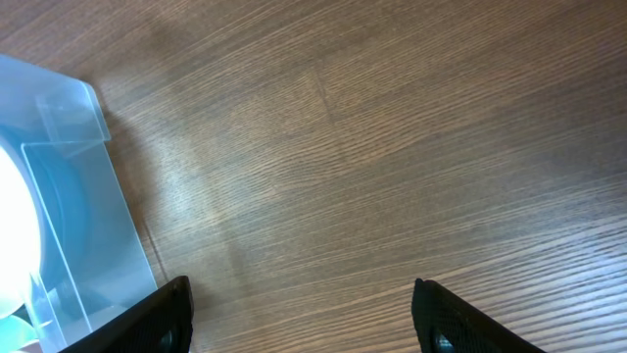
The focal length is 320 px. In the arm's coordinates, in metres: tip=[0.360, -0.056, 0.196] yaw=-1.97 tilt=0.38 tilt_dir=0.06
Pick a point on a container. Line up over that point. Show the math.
Container: at (79, 276)
Spot straight below the gripper: (350, 193)
Offset right in the picture ≈ -0.205 m
Offset up in the picture ≈ -0.058 m
Picture right, in the arm's axes = (cos(yaw), sin(yaw)) = (cos(-1.97), sin(-1.97)) = (-0.389, -0.921)
Picture up, in the arm's axes = (-sin(yaw), cos(yaw)) = (0.921, -0.389)
Move = offset right × picture right + offset up × picture up = -0.205 × (-0.389, -0.921) + (-0.058) × (0.921, -0.389) = (0.026, 0.211) m
Target = tip + move = (0.360, -0.056) + (0.026, 0.211) = (0.386, 0.155) m
Length of the move = √(0.026² + 0.211²) = 0.213 m
Lined up to begin with (within 0.02 m)? 0.213 ≥ 0.02, so no
